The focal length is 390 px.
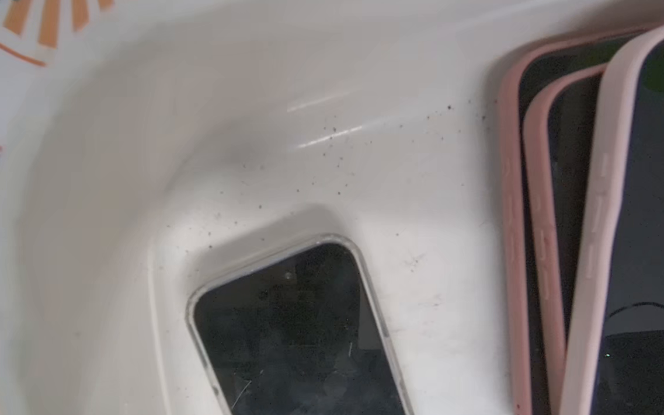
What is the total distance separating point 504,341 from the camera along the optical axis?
17.7 cm

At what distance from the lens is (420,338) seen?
0.171 m

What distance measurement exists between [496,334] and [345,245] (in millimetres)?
75

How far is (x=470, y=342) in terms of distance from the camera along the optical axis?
0.572ft

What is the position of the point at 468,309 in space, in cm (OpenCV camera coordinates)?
(5.6, 4.2, 17.4)

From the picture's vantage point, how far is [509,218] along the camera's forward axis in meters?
0.159

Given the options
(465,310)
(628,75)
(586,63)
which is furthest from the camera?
(465,310)

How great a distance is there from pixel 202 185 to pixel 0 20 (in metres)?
0.092

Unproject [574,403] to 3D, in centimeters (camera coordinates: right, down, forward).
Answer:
(8.2, 6.4, 14.3)

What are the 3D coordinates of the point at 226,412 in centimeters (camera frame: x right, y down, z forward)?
(-4.4, 8.1, 15.0)

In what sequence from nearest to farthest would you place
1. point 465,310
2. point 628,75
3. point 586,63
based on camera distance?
point 628,75, point 586,63, point 465,310

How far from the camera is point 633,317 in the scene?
14.0 cm

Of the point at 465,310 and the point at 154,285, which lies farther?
the point at 465,310

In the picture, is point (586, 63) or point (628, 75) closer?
point (628, 75)

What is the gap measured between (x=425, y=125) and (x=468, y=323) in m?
0.078

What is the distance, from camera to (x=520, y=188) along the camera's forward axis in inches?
6.05

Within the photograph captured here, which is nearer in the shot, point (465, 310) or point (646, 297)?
point (646, 297)

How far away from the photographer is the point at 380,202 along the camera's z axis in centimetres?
16.6

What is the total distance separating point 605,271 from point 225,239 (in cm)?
12.7

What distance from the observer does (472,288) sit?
174 millimetres

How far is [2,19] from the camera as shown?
0.139m

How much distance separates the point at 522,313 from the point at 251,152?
11.7 centimetres
